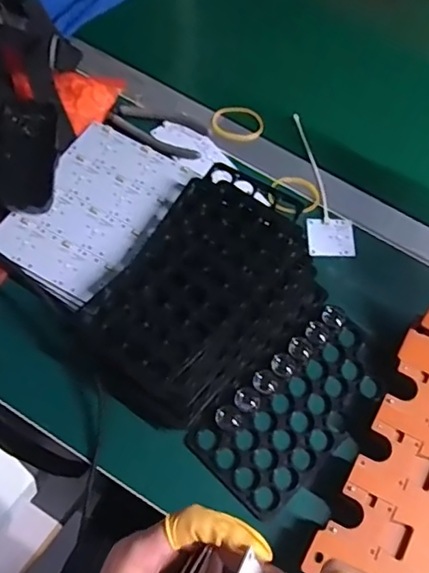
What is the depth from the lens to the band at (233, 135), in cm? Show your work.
Edge pixels: (209, 125), (264, 125)
True span across the line of sight: about 6.3 cm
Apparent span = 264 - 209 = 55 px
Focal length: about 550 px
Distance from the camera = focal length * true span / apparent span = 550 * 6.3 / 55 = 63.0 cm
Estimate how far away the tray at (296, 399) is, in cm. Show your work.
Edge pixels: (214, 477), (364, 334)
True span across the line of sight: about 19.0 cm
Apparent span = sqrt((364 - 214)^2 + (477 - 334)^2) = 207 px
Distance from the camera = focal length * true span / apparent span = 550 * 19.0 / 207 = 50.5 cm
